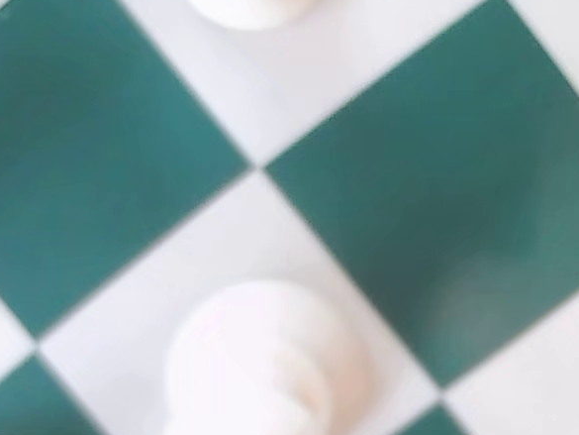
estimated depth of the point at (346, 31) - 0.150m.
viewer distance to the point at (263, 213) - 0.154m.
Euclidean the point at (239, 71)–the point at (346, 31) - 0.014m.
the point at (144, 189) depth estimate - 0.154m.
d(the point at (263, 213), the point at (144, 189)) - 0.015m.
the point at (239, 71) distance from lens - 0.151m.
